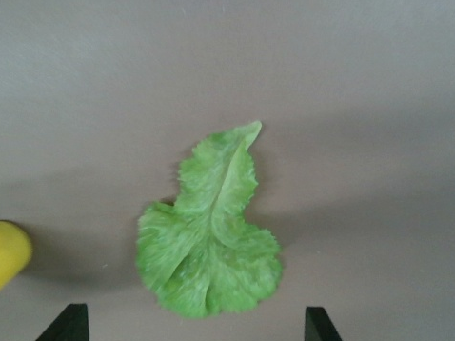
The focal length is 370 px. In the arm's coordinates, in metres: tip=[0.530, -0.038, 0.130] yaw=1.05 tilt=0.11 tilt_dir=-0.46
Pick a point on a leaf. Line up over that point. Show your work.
Leaf: at (207, 241)
Where the gripper would land: (207, 223)
Offset right in the picture ≈ 0.000 m
Offset up in the picture ≈ -0.017 m
Picture right, in the arm's axes = (cos(yaw), sin(yaw)) = (cos(1.05), sin(1.05)) = (0.498, 0.867)
Picture up, in the arm's axes = (-sin(yaw), cos(yaw)) = (-0.867, 0.498)
Move = offset right · picture right + offset up · picture up = 0.000 · (0.498, 0.867) + (-0.017) · (-0.867, 0.498) = (0.015, -0.008) m
Target = tip + move = (0.530, -0.038) + (0.015, -0.008) = (0.545, -0.046) m
Distance to move = √(0.015² + (-0.008)²) = 0.017 m
Lined up already (within 0.02 m)? 0.017 < 0.02, so yes
